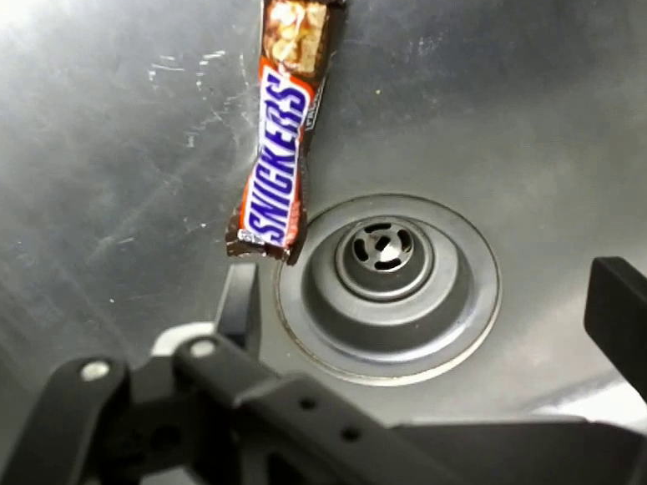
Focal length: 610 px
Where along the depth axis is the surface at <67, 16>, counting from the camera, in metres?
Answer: Estimated at 0.248 m.
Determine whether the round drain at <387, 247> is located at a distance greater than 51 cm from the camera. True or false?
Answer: False
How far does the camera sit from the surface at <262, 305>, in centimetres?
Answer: The surface at <262, 305> sits about 32.5 cm away.
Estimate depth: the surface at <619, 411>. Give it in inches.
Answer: 13.2 in, roughly.
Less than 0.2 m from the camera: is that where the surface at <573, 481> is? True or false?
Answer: True
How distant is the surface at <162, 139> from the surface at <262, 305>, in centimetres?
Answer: Looks like 10.3 cm.
